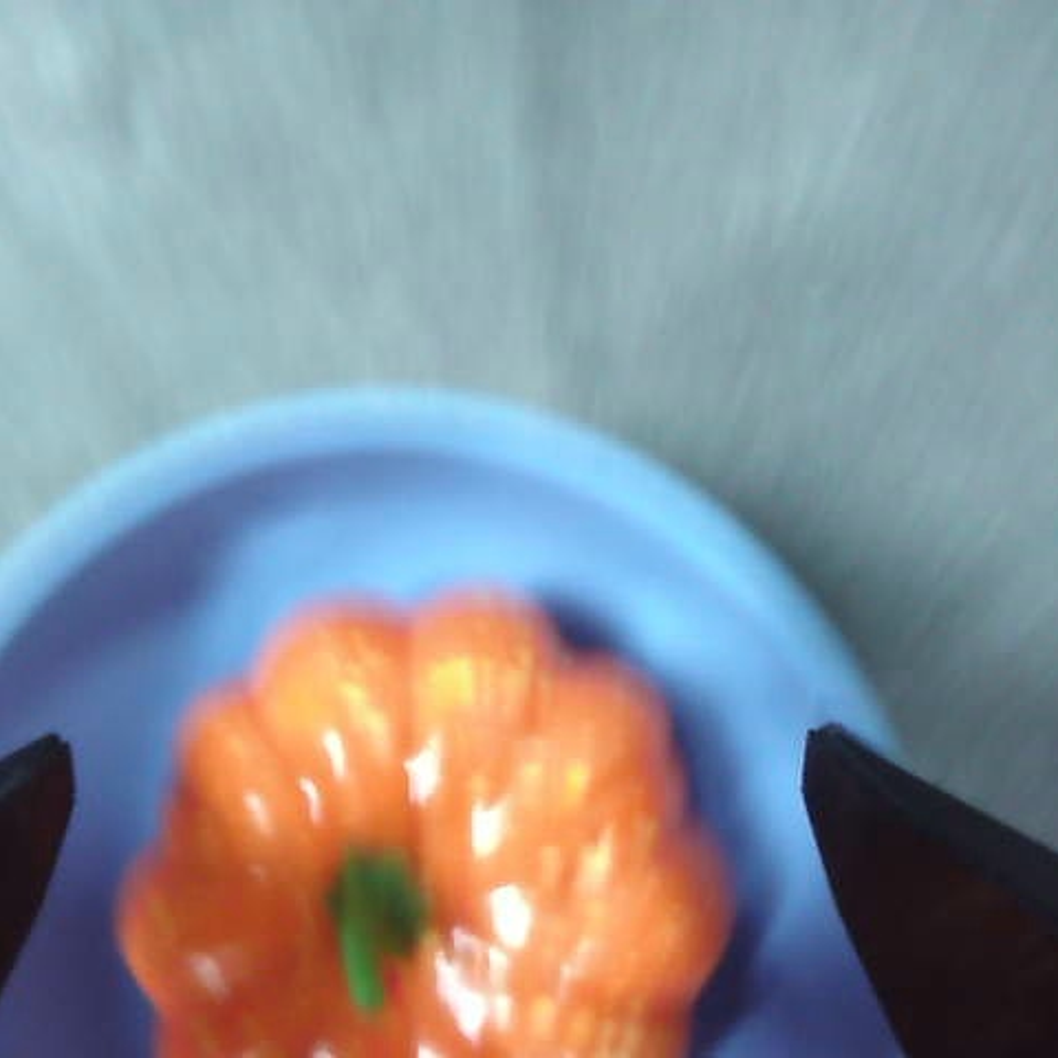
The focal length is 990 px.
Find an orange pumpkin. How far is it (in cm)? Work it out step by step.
Position in the image: (430, 849)
Endpoints: (164, 825), (695, 825)
Span in the image = 695 - 164 = 531 px
Physical span ≈ 7.1 cm
Depth = focal length · physical span / span in the image = 990 · 7.1 / 531 = 13.2 cm
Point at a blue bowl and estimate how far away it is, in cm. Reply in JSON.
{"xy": [142, 596], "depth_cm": 15.0}
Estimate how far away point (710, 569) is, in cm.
13.3
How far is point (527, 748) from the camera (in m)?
0.12
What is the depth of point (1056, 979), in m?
0.08
